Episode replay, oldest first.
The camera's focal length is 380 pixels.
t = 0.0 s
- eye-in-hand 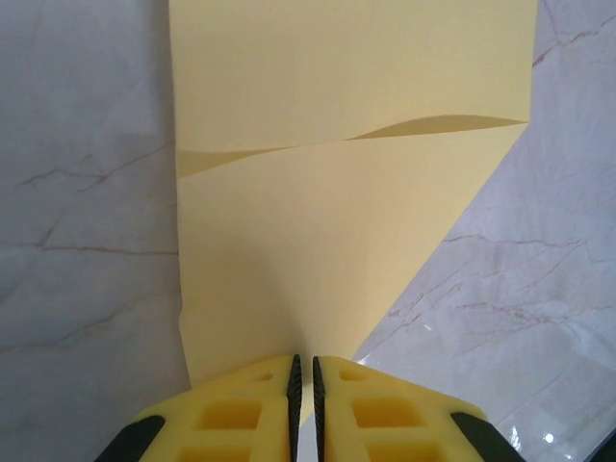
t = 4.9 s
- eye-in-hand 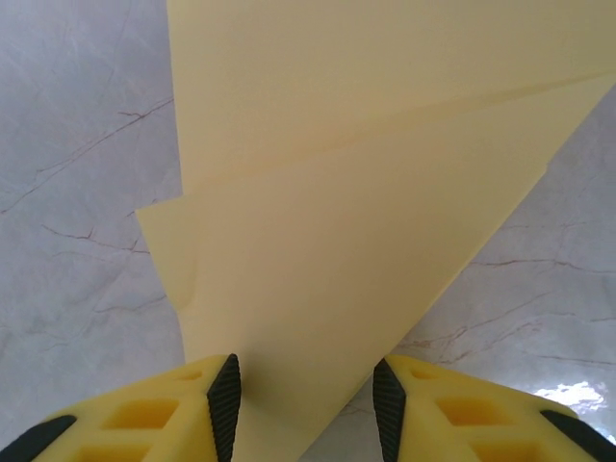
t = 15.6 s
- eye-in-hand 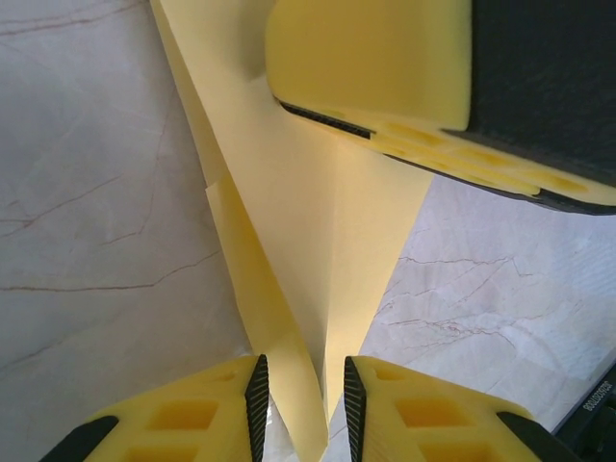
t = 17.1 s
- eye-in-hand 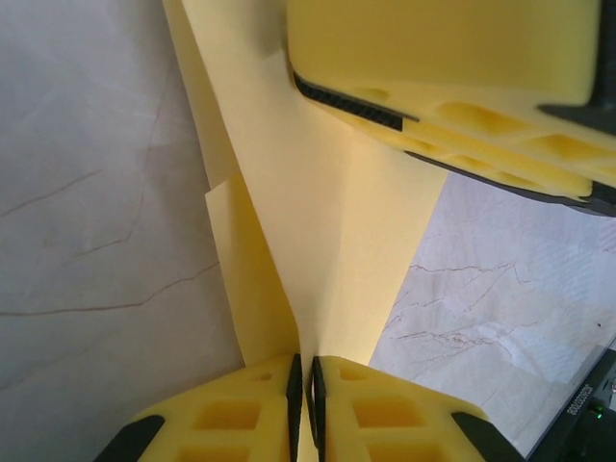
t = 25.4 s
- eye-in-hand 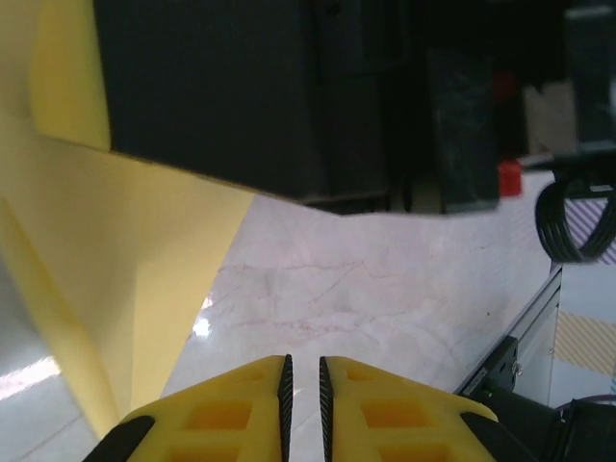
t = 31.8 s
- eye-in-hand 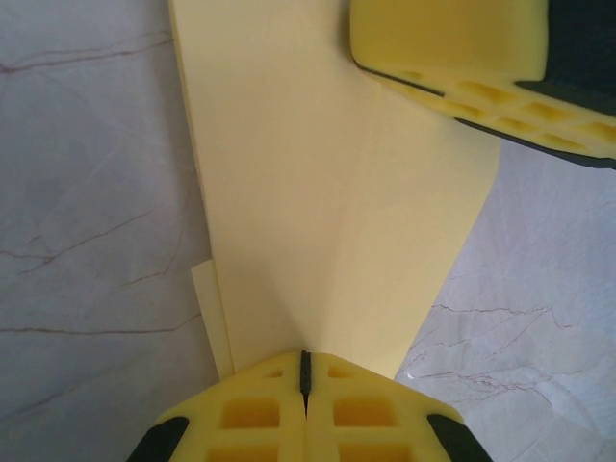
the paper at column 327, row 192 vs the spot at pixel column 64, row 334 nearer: The spot at pixel column 64, row 334.
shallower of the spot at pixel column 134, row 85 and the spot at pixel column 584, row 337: The spot at pixel column 134, row 85.
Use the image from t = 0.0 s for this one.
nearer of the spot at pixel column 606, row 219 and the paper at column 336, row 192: The paper at column 336, row 192.
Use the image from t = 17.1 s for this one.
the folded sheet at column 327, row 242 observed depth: 9.2 centimetres.
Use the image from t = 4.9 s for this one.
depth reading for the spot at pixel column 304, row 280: 10.2 centimetres.
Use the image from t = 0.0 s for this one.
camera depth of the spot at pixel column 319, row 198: 8.4 centimetres.
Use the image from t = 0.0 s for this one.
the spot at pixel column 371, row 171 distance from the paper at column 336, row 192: 1.1 centimetres.
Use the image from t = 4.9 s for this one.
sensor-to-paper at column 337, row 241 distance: 10.1 centimetres.
